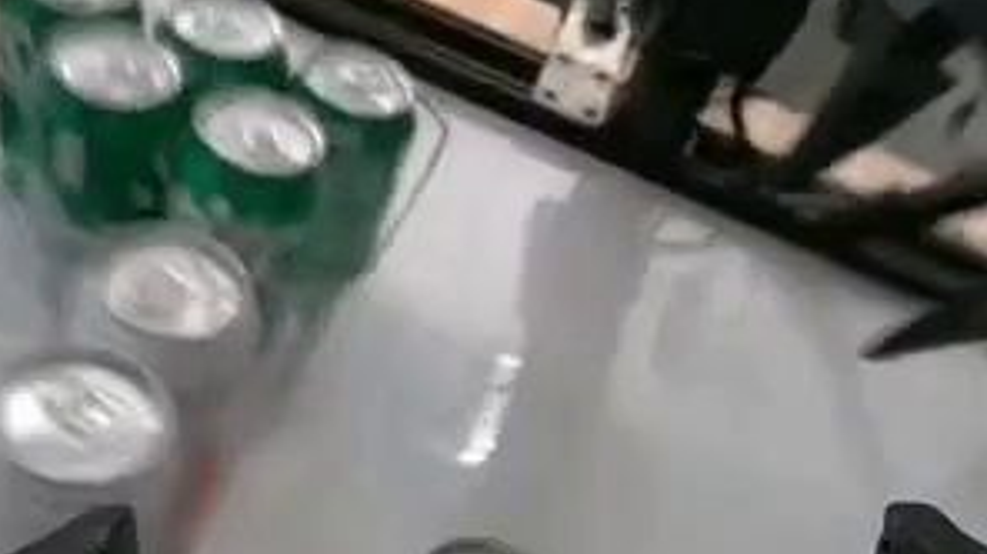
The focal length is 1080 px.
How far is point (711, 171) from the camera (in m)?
0.742
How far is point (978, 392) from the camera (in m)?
0.692
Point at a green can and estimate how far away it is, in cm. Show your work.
Location: (111, 81)
Edge pixels: (45, 126), (175, 126)
Size in the image = 175 - 45 = 130 px
Physical size ~ 5.4 cm
Distance from the camera = focal length * physical size / size in the image = 1080 * 5.4 / 130 = 44.9 cm
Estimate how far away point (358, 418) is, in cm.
53.3
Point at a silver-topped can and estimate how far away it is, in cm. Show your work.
Location: (161, 305)
Edge pixels: (93, 258), (255, 358)
Size in the image = sqrt((255 - 93)**2 + (358 - 258)**2) = 190 px
Physical size ~ 6.6 cm
Distance from the camera = focal length * physical size / size in the image = 1080 * 6.6 / 190 = 37.5 cm
